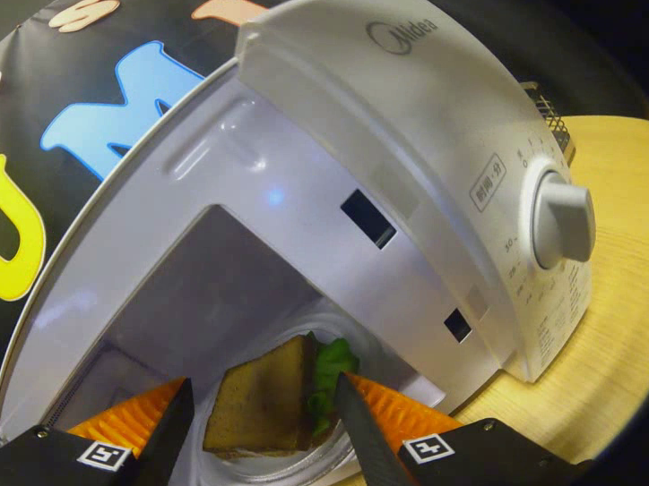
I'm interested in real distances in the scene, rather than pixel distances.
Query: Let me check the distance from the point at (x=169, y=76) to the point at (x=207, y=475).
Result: 27.9in
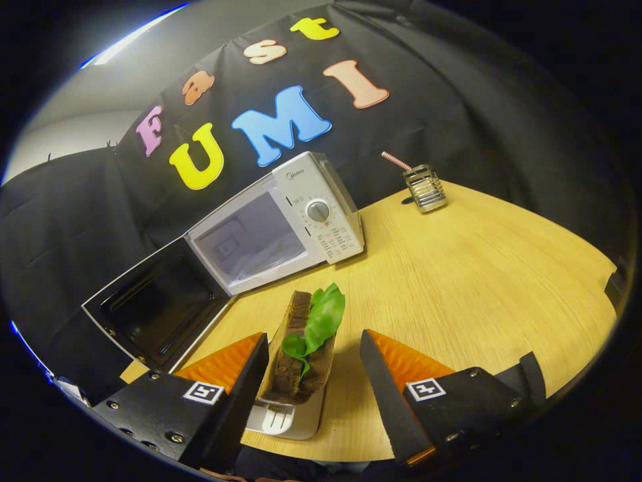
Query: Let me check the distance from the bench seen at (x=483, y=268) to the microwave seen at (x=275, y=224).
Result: 16.0in
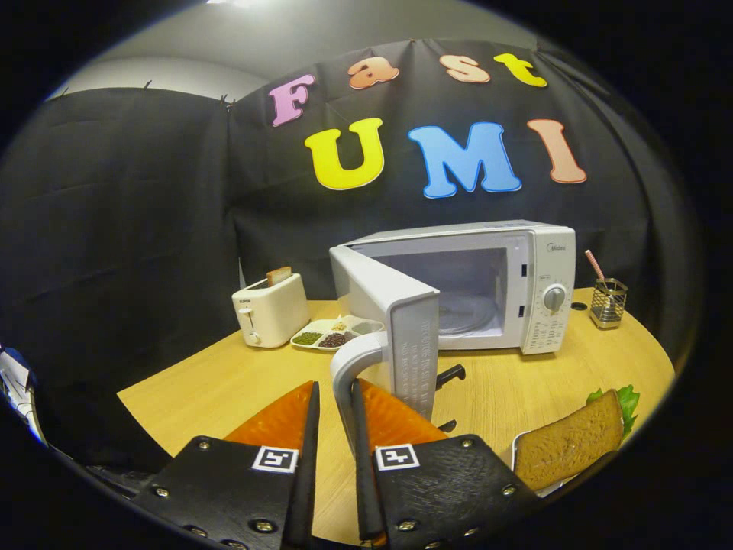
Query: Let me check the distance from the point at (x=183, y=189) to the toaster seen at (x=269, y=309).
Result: 31.9in
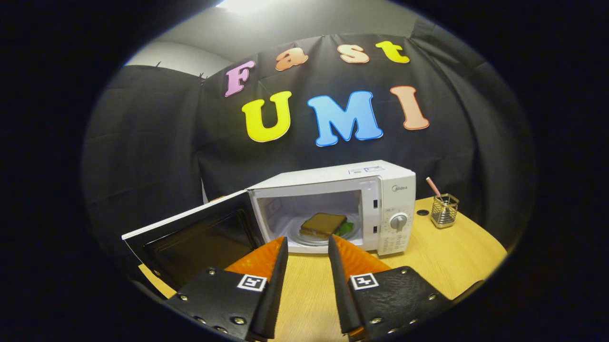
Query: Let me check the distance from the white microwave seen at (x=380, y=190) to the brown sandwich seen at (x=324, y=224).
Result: 8.7in
